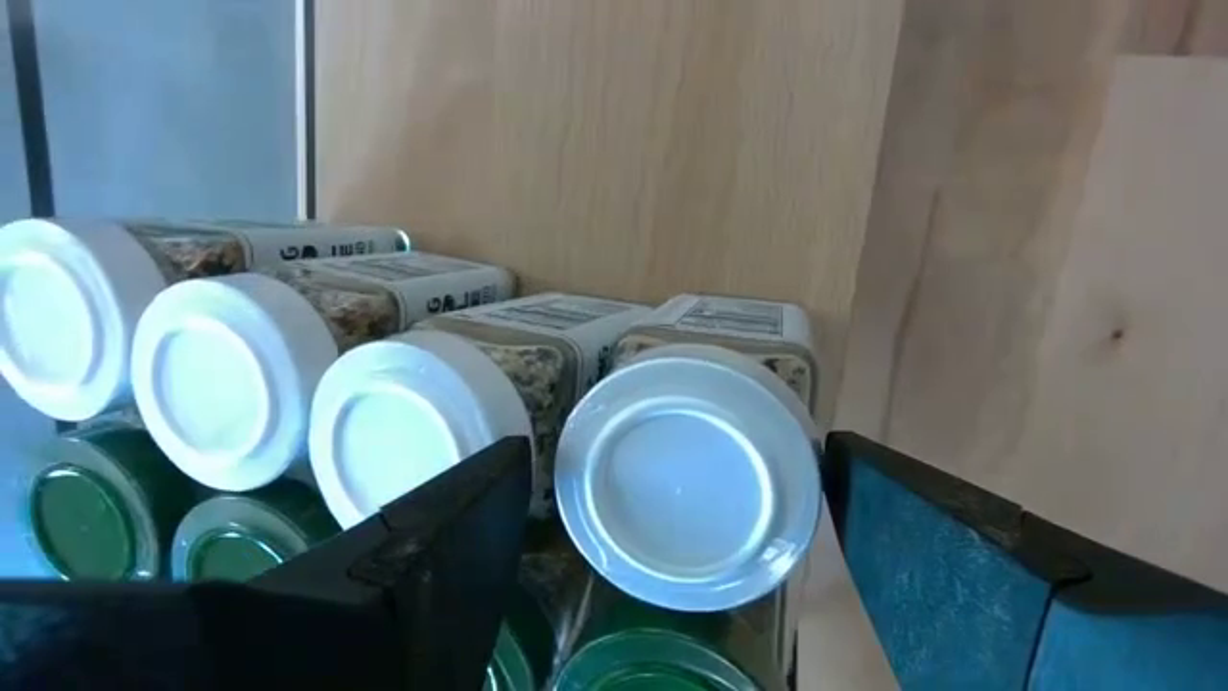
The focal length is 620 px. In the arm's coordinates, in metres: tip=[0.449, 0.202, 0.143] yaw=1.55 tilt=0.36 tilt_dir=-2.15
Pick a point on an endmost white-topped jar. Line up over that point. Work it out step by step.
Endmost white-topped jar: pixel (684, 478)
Spot straight below the gripper: (675, 459)
Gap right in the image: about 0.004 m
Gap up in the image: about 0.000 m
Image right, in the arm's axes = (cos(yaw), sin(yaw)) = (cos(1.55), sin(1.55)) = (0.021, 1.000)
Image up, in the arm's axes = (-sin(yaw), cos(yaw)) = (-1.000, 0.021)
Move = gap right * image right + gap up * image up = 0.004 * (0.021, 1.000) + 0.000 * (-1.000, 0.021) = (0.000, 0.004) m
Target = tip + move = (0.449, 0.202) + (0.000, 0.004) = (0.449, 0.206) m
Distance to move = sqrt(0.000^2 + 0.004^2) = 0.004 m
Lined up before the move (within 0.02 m)? 0.004 < 0.02, so yes
